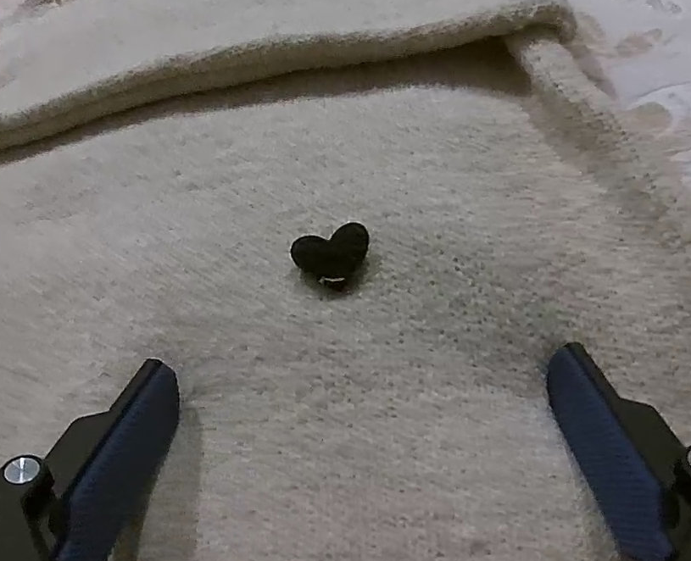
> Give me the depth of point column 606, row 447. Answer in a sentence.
From the lens, point column 606, row 447 is about 8.0 centimeters away.
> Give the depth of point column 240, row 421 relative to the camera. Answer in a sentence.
The estimated depth of point column 240, row 421 from the camera is 10.8 centimeters.
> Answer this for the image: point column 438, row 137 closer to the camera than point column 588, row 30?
yes
